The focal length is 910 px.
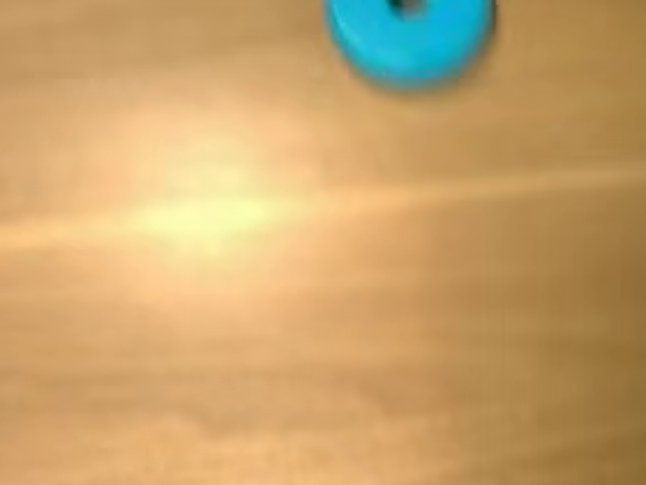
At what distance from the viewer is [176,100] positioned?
0.367 meters

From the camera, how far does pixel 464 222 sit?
0.337 meters

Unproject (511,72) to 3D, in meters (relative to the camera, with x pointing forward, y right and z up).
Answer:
(0.351, 0.073, 0.066)

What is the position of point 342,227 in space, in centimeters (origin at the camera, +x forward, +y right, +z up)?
(34.4, 0.8, 0.5)

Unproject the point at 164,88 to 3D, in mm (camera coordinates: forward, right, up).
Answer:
(369, -59, 58)

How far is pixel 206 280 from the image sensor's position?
34.6 centimetres

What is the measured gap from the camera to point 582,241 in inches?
12.95

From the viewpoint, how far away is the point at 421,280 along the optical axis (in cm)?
33.4

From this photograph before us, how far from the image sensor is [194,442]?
0.329 metres

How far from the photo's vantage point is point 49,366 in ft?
1.132

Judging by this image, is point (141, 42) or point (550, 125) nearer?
point (550, 125)

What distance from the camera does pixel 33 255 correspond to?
1.174 ft

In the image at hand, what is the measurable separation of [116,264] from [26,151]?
0.192 feet

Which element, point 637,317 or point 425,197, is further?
point 425,197

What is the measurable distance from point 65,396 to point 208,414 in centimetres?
5.3

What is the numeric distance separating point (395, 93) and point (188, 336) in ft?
0.396

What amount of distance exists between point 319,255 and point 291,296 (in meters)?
0.019

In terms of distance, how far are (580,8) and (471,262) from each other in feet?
0.367

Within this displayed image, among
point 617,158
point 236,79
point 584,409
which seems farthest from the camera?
point 236,79

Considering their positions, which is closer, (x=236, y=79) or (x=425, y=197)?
(x=425, y=197)

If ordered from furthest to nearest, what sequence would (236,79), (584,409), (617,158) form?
(236,79) > (617,158) > (584,409)

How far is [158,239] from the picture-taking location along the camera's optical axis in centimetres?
35.3

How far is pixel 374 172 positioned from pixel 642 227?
0.103 m
